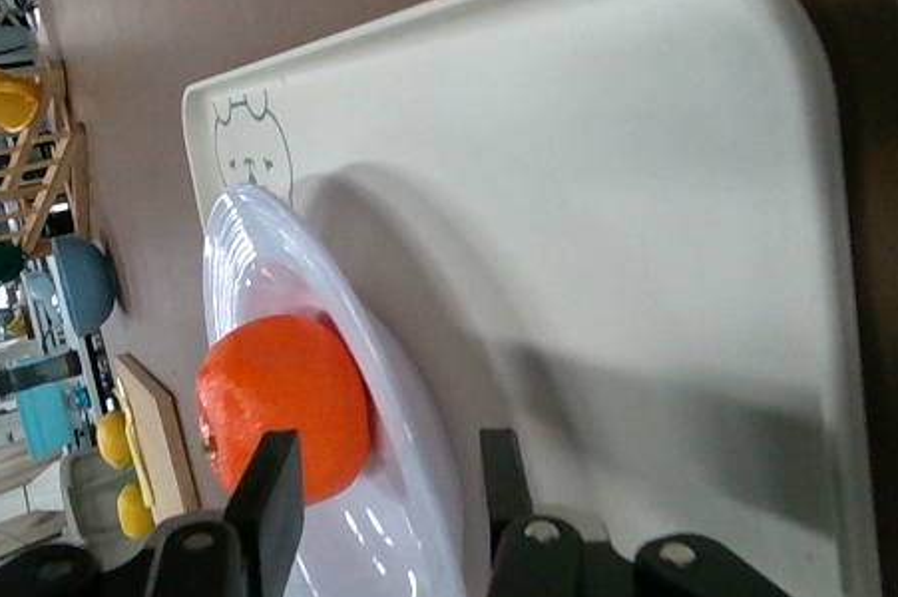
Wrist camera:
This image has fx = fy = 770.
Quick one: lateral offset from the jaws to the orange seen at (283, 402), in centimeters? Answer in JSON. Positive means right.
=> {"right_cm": -3.9}
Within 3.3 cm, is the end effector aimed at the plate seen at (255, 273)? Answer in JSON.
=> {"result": false}
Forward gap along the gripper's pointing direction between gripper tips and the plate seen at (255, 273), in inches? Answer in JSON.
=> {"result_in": 5.3}
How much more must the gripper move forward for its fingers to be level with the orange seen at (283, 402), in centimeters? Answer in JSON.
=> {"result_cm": 8.7}
